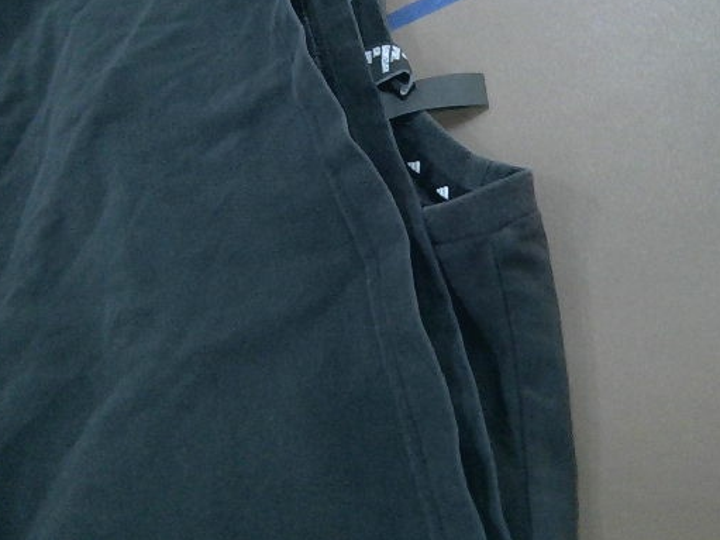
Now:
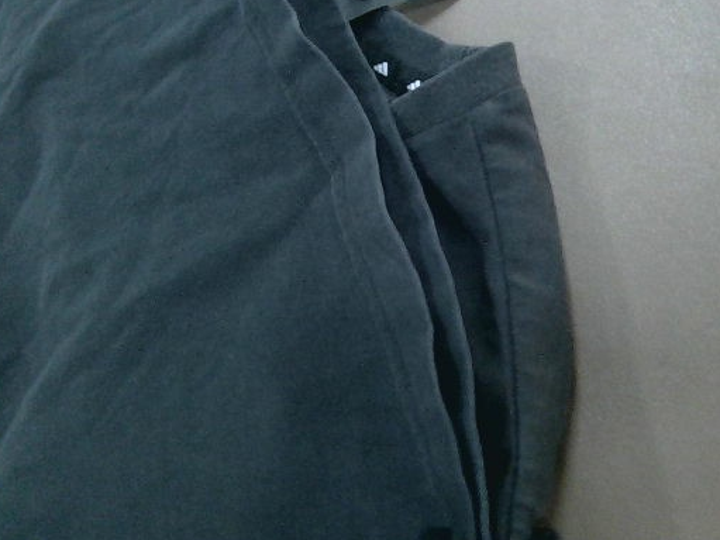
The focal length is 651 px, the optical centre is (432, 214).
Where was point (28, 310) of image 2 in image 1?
[95, 342]
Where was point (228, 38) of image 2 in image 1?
[282, 115]
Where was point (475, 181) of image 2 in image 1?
[490, 296]
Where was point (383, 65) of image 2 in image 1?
[416, 163]
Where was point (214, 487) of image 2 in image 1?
[254, 529]
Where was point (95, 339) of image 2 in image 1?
[154, 380]
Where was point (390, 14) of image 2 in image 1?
[425, 118]
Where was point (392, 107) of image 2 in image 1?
[423, 214]
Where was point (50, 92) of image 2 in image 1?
[115, 135]
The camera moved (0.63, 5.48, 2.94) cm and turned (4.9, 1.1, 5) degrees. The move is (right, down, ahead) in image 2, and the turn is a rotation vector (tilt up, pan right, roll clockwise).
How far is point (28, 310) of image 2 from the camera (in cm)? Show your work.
In image 1: (95, 342)
Lens distortion: small
With the camera's turn undone = (95, 342) rotated by (-4.9, -1.1, -5) degrees = (86, 433)
Parallax in y = 433 - 310 = 123 px
Pixels from centre = 433 - 214 = 219 px
Depth = (focal length * move down - pixels from centre * move ahead) / parallax = (651 * 5.48 - 219 * 2.94) / 123 = (3567.48 - 643.86) / 123 = 2923.62 / 123 = 23.8 cm
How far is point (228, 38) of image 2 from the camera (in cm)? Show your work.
In image 1: (282, 115)
Lens distortion: small
With the camera's turn undone = (282, 115) rotated by (-4.9, -1.1, -5) degrees = (264, 185)
Parallax in y = 185 - 38 = 147 px
Pixels from centre = 185 - 214 = -29 px
Depth = (focal length * move down - pixels from centre * move ahead) / parallax = (651 * 5.48 - (-29) * 2.94) / 147 = (3567.48 - (-85.26)) / 147 = 3652.74 / 147 = 24.8 cm
